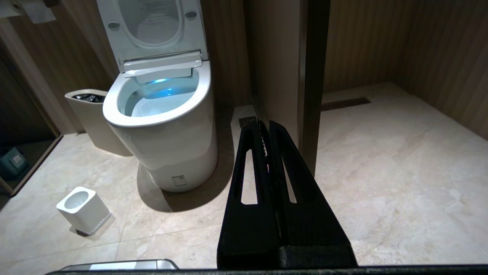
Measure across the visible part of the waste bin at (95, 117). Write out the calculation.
Real span ≈ 33.8 cm
Endpoints: (84, 89), (109, 151)
Apparent span = √((109 − 84)² + (151 − 89)²) = 67 px
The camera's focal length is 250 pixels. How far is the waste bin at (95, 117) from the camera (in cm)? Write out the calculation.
Distance = focal length × real span / apparent span = 250 × 33.8 / 67 = 126.1 cm
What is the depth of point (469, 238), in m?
0.737
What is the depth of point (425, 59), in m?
1.255
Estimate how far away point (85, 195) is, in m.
0.890
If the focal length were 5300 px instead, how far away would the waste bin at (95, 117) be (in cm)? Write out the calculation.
Distance = focal length × real span / apparent span = 5300 × 33.8 / 67 = 2673.7 cm
